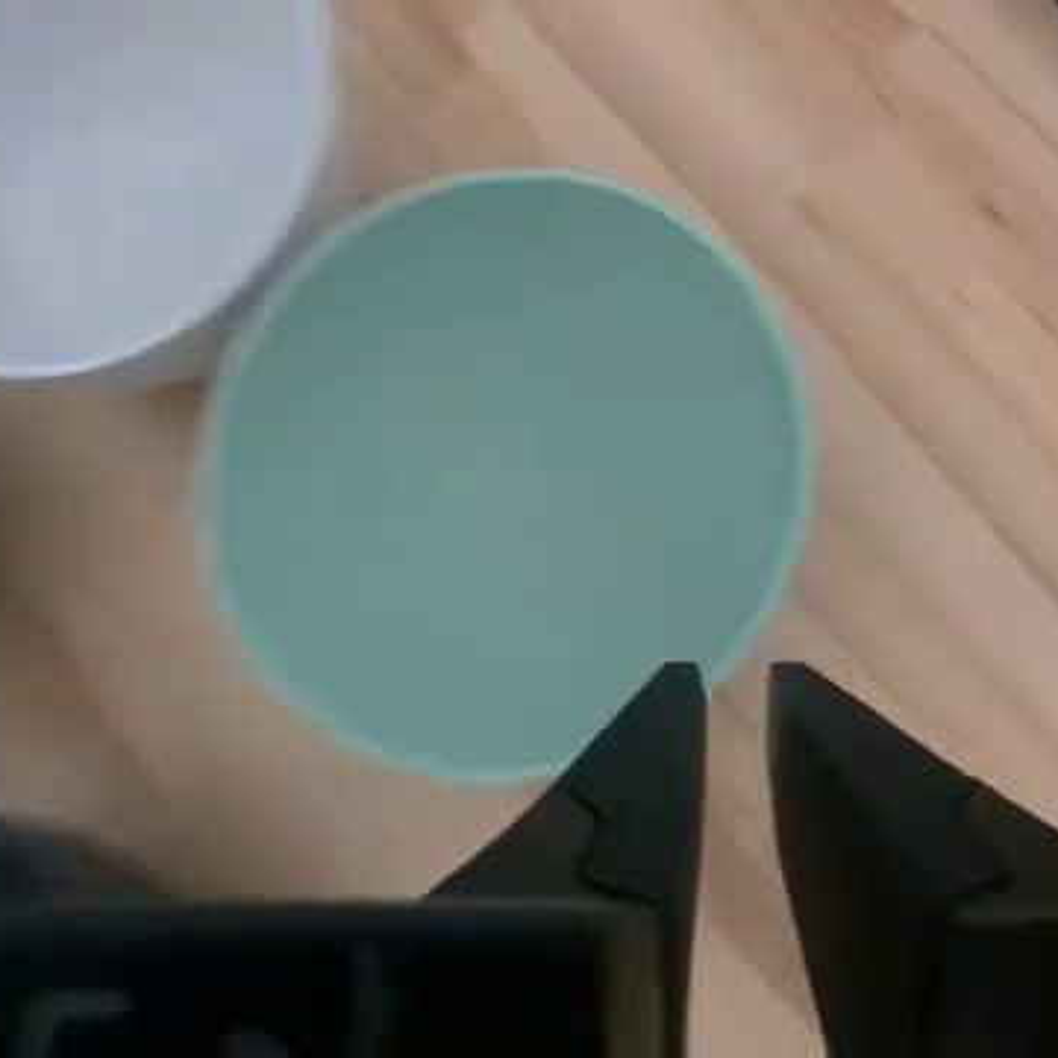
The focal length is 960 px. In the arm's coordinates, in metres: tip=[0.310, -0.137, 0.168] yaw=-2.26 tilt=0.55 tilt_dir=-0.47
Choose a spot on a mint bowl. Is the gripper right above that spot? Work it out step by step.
Mint bowl: at (512, 471)
Going straight down, the gripper lands at: (770, 705)
Error right in the image ~ -0.075 m
Error up in the image ~ 0.067 m
Image right, in the arm's axes = (cos(yaw), sin(yaw)) = (cos(-2.26), sin(-2.26)) = (-0.636, -0.772)
Image up, in the arm's axes = (-sin(yaw), cos(yaw)) = (0.772, -0.636)
Move = error right * image right + error up * image up = -0.075 * (-0.636, -0.772) + 0.067 * (0.772, -0.636) = (0.099, 0.015) m
New position = tip + move = (0.310, -0.137) + (0.099, 0.015) = (0.409, -0.122) m
Length of the move = sqrt(0.099**2 + 0.015**2) = 0.100 m
Lined up (within 0.02 m)? 0.100 >= 0.02, so no
